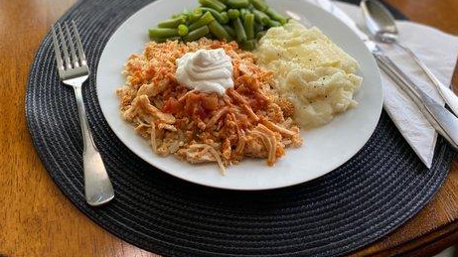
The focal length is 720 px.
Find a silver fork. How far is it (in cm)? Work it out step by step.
Pixel: (76, 78)
Endpoints: (63, 25), (102, 203)
Apparent size = √((102 − 63)² + (203 − 25)²) = 182 px
Physical size ≈ 17.3 cm
Depth = focal length × physical size / apparent size = 720 × 17.3 / 182 = 68.4 cm
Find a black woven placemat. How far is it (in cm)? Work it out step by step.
Pixel: (208, 208)
Endpoints: (35, 57), (392, 229)
Apparent size = √((392 − 35)² + (229 − 57)²) = 396 px
Physical size ≈ 32.6 cm
Depth = focal length × physical size / apparent size = 720 × 32.6 / 396 = 59.3 cm
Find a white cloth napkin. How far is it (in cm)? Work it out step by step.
Pixel: (440, 65)
Endpoints: (410, 22), (428, 167)
Apparent size = √((428 − 410)² + (167 − 22)²) = 146 px
Physical size ≈ 14.3 cm
Depth = focal length × physical size / apparent size = 720 × 14.3 / 146 = 70.5 cm
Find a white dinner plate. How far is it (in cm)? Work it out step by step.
Pixel: (249, 170)
Endpoints: (98, 68), (375, 126)
Apparent size = √((375 − 98)² + (126 − 68)²) = 283 px
Physical size ≈ 24.4 cm
Depth = focal length × physical size / apparent size = 720 × 24.4 / 283 = 62.1 cm
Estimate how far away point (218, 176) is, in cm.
58.3
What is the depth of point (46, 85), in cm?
67.6
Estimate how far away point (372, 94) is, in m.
0.648
